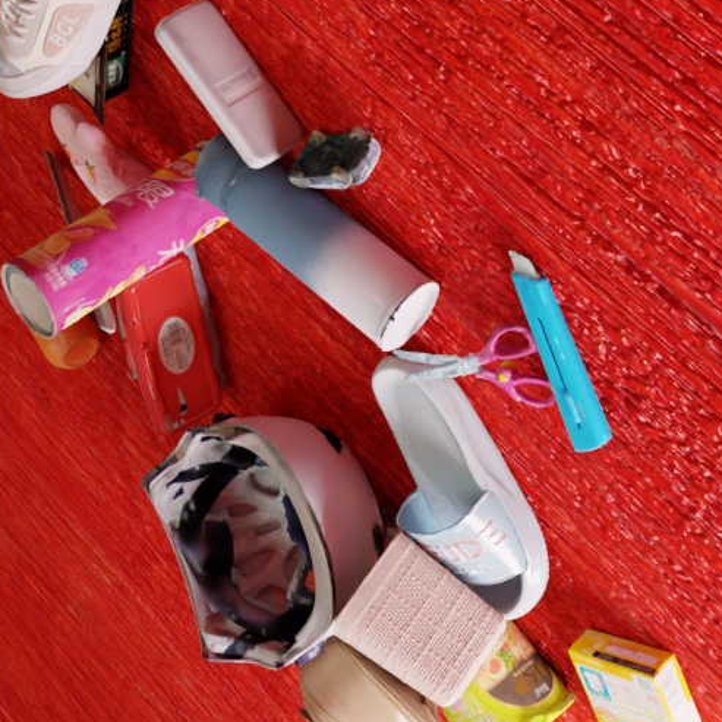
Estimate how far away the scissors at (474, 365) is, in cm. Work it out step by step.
Opposite edges: (395, 353), (551, 388)
Physical size across the line of sight ≈ 11.7 cm
Size in pixels = √((551 - 395)² + (388 - 353)²) = 160 px
Focal length ≈ 1340 px
Depth = focal length × physical size / size in pixels = 1340 × 11.7 / 160 = 98.0 cm
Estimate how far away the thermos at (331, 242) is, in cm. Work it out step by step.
Opposite edges: (199, 151), (422, 326)
Physical size across the line of sight ≈ 21.9 cm
Size in pixels = √((422 - 199)² + (326 - 151)²) = 283 px
Depth = focal length × physical size / size in pixels = 1340 × 21.9 / 283 = 103.7 cm
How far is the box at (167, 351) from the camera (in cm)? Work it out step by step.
Opposite edges: (155, 270), (197, 421)
Physical size across the line of sight ≈ 15.1 cm
Size in pixels = √((197 - 155)² + (421 - 270)²) = 157 px
Depth = focal length × physical size / size in pixels = 1340 × 15.1 / 157 = 128.9 cm
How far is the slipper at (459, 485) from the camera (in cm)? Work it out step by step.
Opposite edges: (397, 351), (509, 619)
Physical size across the line of sight ≈ 23.2 cm
Size in pixels = √((509 - 397)² + (619 - 351)²) = 290 px
Depth = focal length × physical size / size in pixels = 1340 × 23.2 / 290 = 107.2 cm
